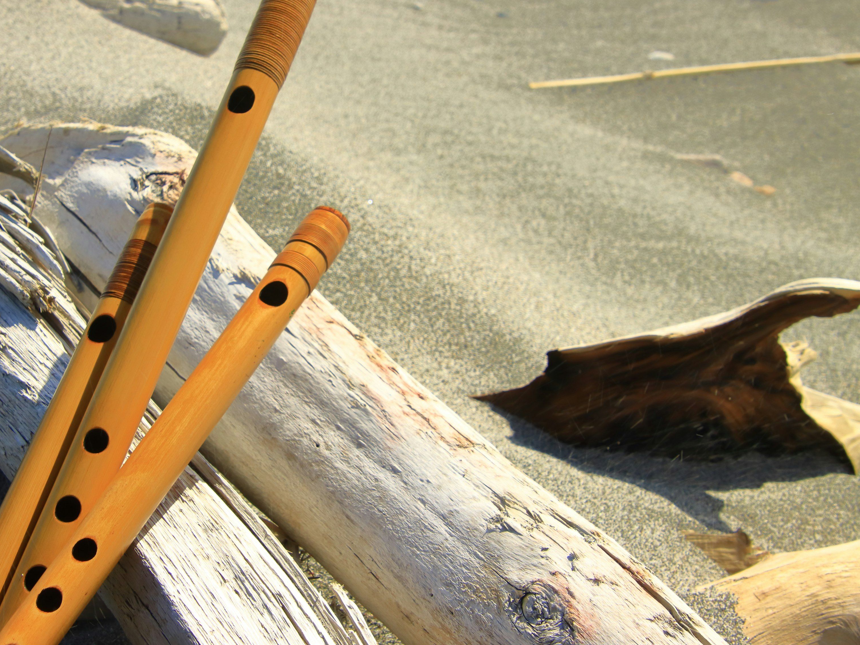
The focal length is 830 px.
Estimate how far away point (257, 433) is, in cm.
32.6
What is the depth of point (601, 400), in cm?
42.8
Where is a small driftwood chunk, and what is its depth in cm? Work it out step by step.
Pixel: (727, 549)
Edge pixels: (681, 532), (766, 558)
Apparent size = √((766 − 681)² + (558 − 532)²) = 89 px
Real size ≈ 4.2 cm
Distance = focal length × real size ÷ apparent size = 830 × 4.2 ÷ 89 = 39.2 cm
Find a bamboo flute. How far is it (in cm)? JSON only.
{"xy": [174, 271], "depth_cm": 28.3}
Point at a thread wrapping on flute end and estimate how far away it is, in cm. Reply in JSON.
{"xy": [281, 20], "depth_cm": 30.6}
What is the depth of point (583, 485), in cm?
40.7
